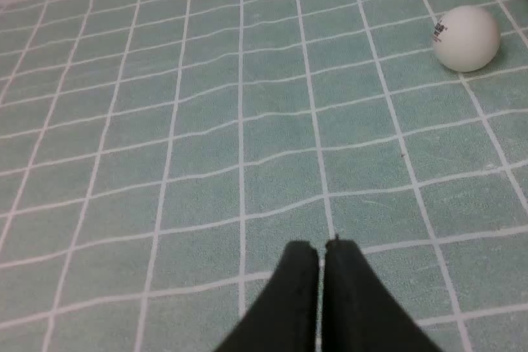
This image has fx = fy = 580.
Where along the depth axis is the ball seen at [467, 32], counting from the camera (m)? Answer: 0.346 meters.
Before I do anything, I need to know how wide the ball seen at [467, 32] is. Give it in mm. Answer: 39 millimeters.
